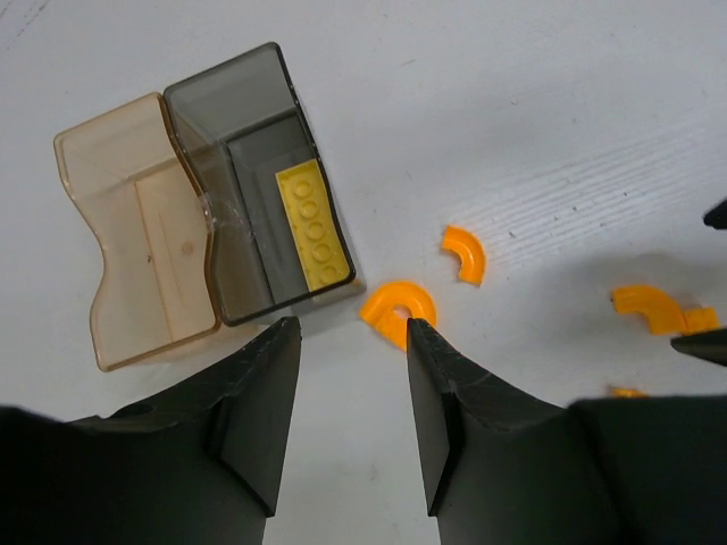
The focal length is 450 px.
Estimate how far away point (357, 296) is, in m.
0.302
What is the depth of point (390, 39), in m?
0.330
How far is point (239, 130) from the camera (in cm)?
33.2
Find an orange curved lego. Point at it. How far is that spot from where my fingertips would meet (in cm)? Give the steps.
Where the fingertips would meet: pixel (349, 327), depth ≈ 14.9 cm
Orange curved lego: pixel (379, 312), depth ≈ 29.1 cm
Forward = object depth − fingertip depth = 29.1 − 14.9 = 14.2 cm
Right of the fingertips ≈ 1.4 cm
Down from the fingertips ≈ 0.6 cm
Distance = √(forward² + right² + down²) = √(14.2² + 1.4² + 0.6²) = 14.3 cm
